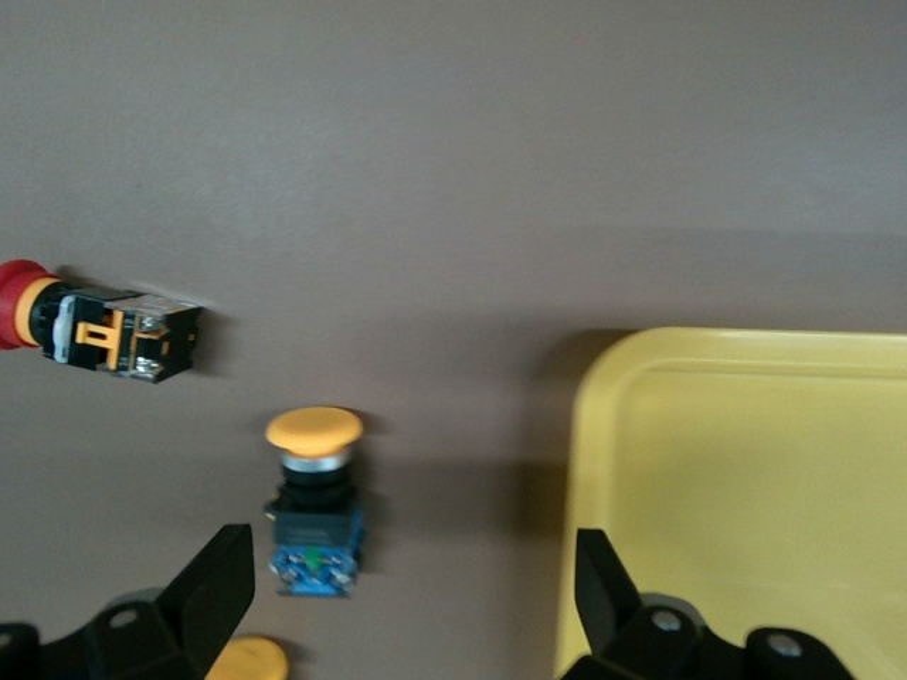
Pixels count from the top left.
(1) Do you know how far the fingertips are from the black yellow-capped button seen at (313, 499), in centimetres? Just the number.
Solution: 8.4
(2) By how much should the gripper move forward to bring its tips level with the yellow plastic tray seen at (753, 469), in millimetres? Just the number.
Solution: 85
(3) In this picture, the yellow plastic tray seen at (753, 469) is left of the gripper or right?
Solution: right
